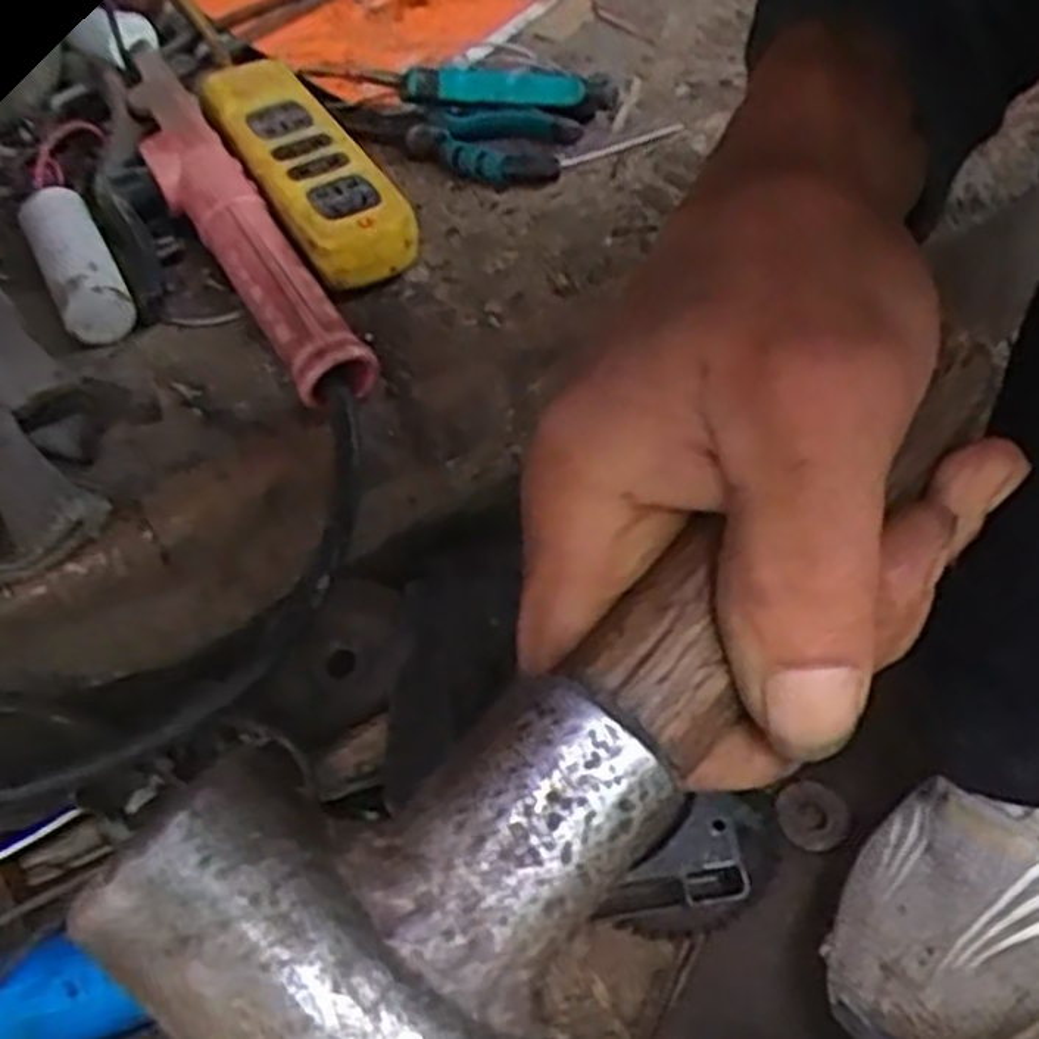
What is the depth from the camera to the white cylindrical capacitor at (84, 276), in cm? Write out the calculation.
Opposite edges: (43, 188), (112, 344)
Actual span across the view ~ 8.9 cm
Span in the image = sqrt((112 - 43)**2 + (344 - 188)**2) = 171 px
Focal length ~ 1050 px
Depth = focal length * actual span / span in the image = 1050 * 8.9 / 171 = 54.6 cm
